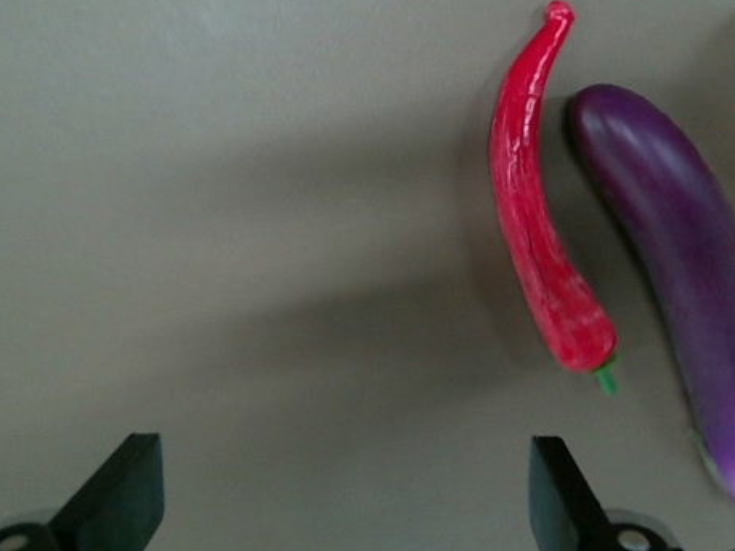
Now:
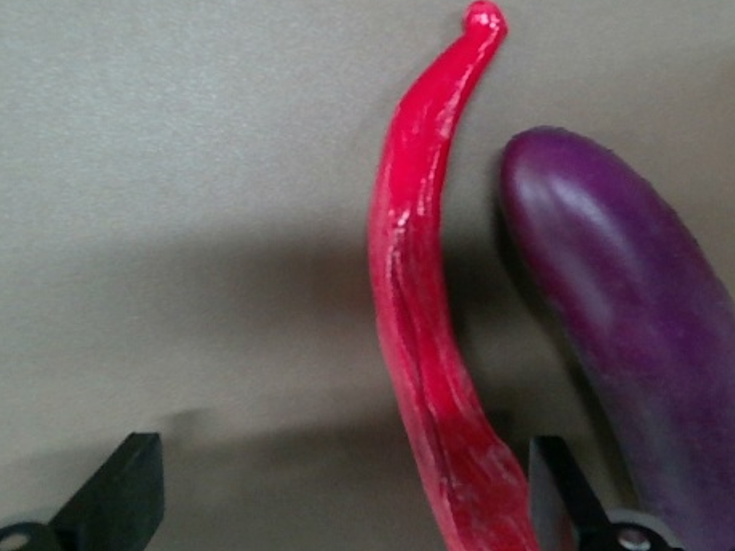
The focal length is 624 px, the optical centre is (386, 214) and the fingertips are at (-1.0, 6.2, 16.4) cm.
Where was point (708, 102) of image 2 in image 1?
[711, 50]
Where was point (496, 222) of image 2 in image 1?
[570, 142]
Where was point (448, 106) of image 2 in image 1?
[538, 75]
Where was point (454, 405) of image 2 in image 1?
[550, 255]
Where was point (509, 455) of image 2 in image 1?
[582, 281]
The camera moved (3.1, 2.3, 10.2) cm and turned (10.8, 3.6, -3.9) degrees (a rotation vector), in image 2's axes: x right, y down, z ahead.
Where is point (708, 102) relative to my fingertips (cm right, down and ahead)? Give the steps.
Match in image 1: (711, 50)
Lens distortion: small
Corrected for the turn = (711, 50) rotated by (-10.8, -3.6, 3.9) degrees = (661, 194)
Shift in y = 194 − 102 = 92 px
Pixels from centre = 194 − 214 = -20 px
Depth = (focal length × move down − pixels from centre × move ahead) / shift = (624 × 2.3 − (-20) × 10.2) / 92 = (1435.2 − (-204)) / 92 = 1639.2 / 92 = 17.8 cm
Right of the camera = (x − centre x) × depth / focal length = (708 − 386) × 17.8 / 624 = 9.2 cm
Down from the camera = (y − centre y) × depth / focal length = (102 − 214) × 17.8 / 624 = -3.2 cm
Offset = (right, down, depth) − fingertips = (9.2, -3.2, 17.8) − (-1.0, 6.2, 16.4) = (10.2, -9.4, 1.4) cm
Between the fingers? no
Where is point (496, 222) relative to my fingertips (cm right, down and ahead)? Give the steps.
Match in image 1: (570, 142)
Lens distortion: small
Corrected for the turn = (570, 142) rotated by (-10.8, -3.6, 3.9) degrees = (528, 271)
Shift in y = 271 − 222 = 49 px
Pixels from centre = 271 − 214 = 57 px
Depth = (focal length × move down − pixels from centre × move ahead) / shift = (624 × 2.3 − 57 × 10.2) / 49 = (1435.2 − 581.4) / 49 = 853.8 / 49 = 17.4 cm
Right of the camera = (x − centre x) × depth / focal length = (496 − 386) × 17.4 / 624 = 3.1 cm
Down from the camera = (y − centre y) × depth / focal length = (222 − 214) × 17.4 / 624 = 0.2 cm
Offset = (right, down, depth) − fingertips = (3.1, 0.2, 17.4) − (-1.0, 6.2, 16.4) = (4.1, -6.0, 1.0) cm
Between the fingers? no
